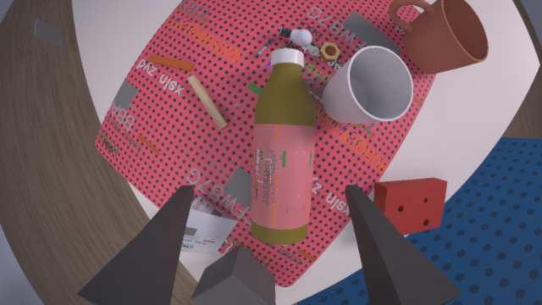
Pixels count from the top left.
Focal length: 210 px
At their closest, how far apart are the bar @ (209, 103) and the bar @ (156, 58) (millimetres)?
~8 millimetres
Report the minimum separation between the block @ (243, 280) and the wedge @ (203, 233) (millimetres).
~7 millimetres
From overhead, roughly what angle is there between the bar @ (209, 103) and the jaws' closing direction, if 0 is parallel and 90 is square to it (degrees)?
~55 deg
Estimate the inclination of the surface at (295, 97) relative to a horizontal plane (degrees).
~27 deg
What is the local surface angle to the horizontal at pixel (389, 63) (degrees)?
~90 deg
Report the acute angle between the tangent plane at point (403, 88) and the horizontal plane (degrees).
~90 deg
